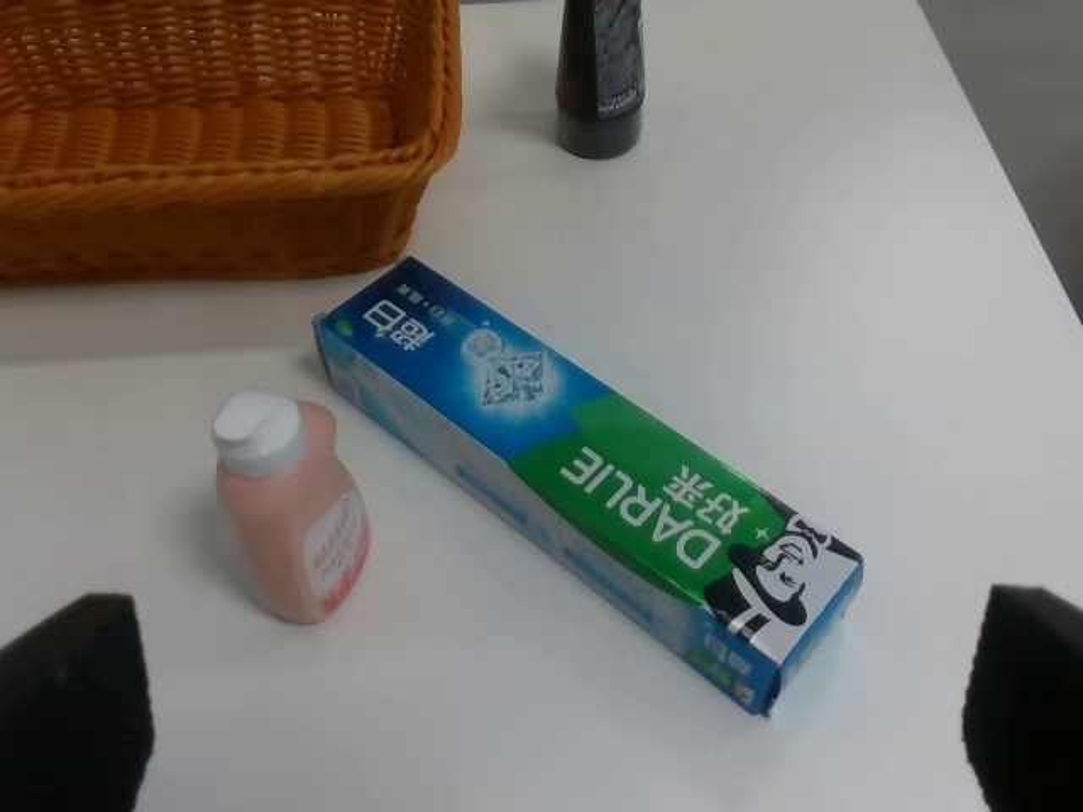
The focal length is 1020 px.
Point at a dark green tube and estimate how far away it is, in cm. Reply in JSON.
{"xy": [603, 76], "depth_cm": 51.3}
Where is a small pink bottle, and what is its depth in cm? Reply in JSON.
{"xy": [286, 508], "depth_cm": 33.7}
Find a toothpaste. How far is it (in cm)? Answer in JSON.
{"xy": [586, 466], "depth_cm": 38.7}
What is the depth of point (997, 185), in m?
0.53
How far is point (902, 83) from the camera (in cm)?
58.6
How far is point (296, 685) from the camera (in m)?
0.38
